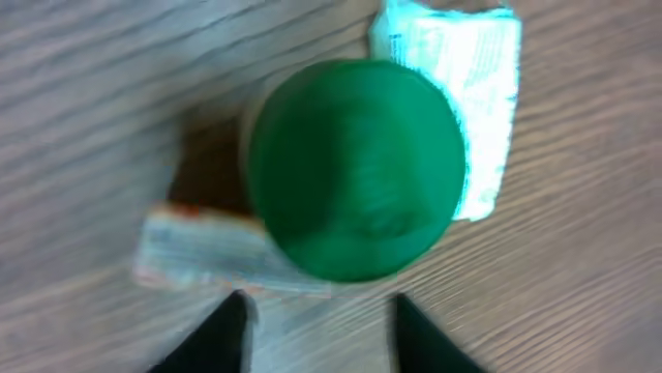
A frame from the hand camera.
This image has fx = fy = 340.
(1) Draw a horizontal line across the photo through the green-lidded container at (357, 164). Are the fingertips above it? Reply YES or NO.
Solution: NO
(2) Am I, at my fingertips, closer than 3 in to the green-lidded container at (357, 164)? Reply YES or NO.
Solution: YES
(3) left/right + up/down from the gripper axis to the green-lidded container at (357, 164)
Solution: 0.3 in to the right, 1.5 in up
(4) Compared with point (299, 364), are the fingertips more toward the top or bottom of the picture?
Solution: top
